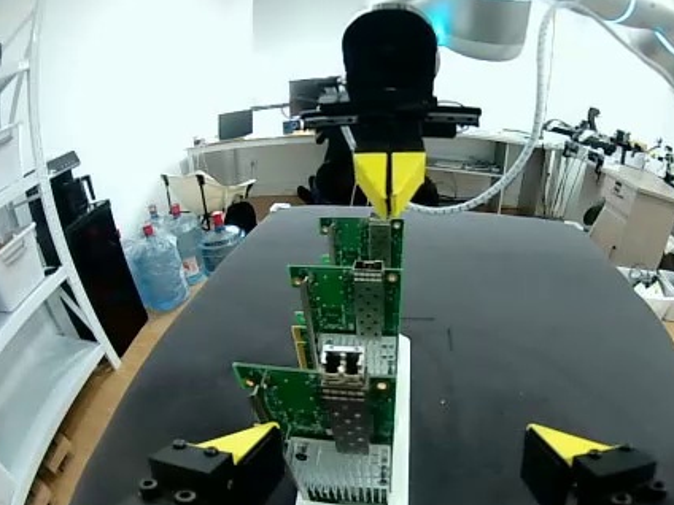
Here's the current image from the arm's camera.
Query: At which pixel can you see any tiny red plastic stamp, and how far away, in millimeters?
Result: Tiny red plastic stamp not found.
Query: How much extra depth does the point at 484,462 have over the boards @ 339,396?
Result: 98 millimetres.
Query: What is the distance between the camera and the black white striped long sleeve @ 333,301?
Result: No black white striped long sleeve in this image.
